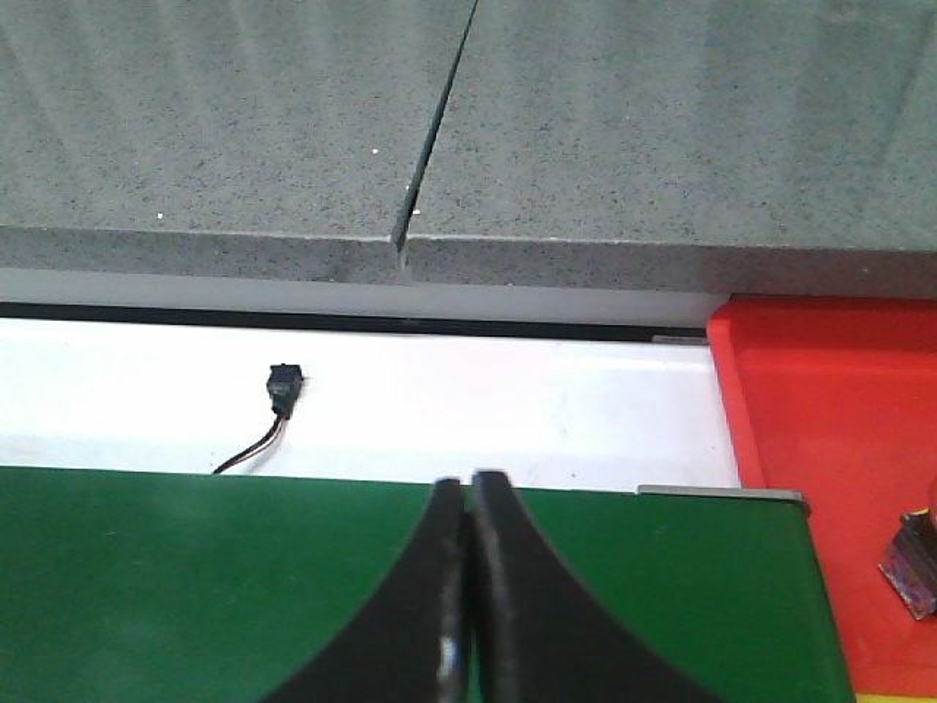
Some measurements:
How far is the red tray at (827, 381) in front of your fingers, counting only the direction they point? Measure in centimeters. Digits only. 34.6
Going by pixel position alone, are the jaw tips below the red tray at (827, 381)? yes
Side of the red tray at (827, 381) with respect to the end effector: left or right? right
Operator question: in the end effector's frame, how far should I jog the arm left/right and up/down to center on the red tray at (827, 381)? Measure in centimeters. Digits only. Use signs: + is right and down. (23.7, 12.8)
